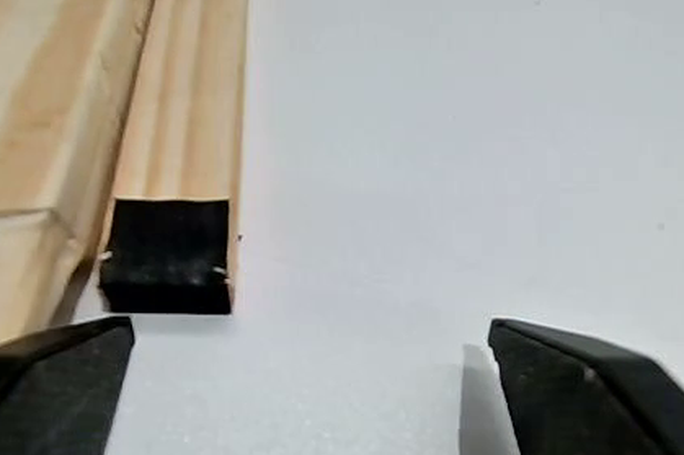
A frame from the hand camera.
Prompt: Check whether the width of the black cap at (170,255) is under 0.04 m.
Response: Yep

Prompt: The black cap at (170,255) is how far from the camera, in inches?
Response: 4

